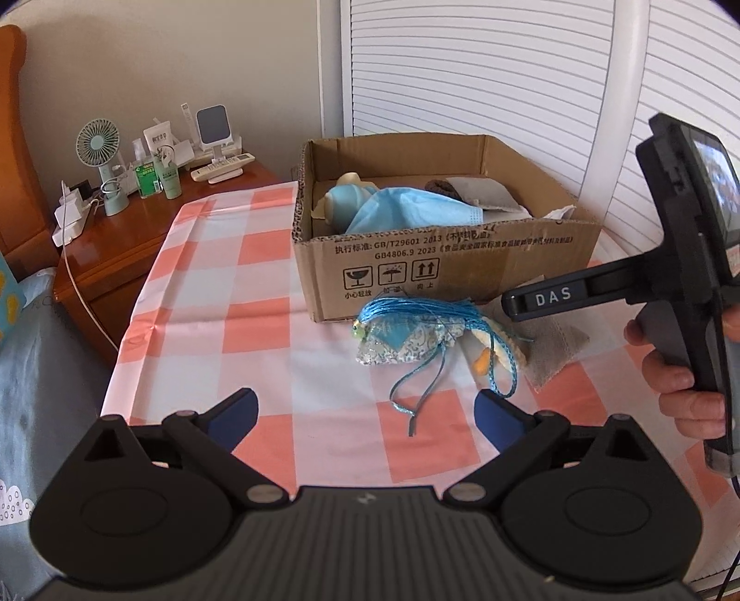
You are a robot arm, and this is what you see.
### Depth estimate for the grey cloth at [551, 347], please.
22.5 centimetres

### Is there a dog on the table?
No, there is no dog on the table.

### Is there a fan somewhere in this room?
Yes, there is.

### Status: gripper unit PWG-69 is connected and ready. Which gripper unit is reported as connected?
PWG-69

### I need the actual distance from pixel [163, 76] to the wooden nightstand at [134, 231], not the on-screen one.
45.3 centimetres

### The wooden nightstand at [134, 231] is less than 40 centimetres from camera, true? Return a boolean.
False

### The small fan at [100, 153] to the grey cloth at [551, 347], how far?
79.4 centimetres

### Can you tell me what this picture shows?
A black gripper faces a checked table holding an open cardboard box and some fabric items, with a hand holding a black device at the right and a wooden nightstand in the background.

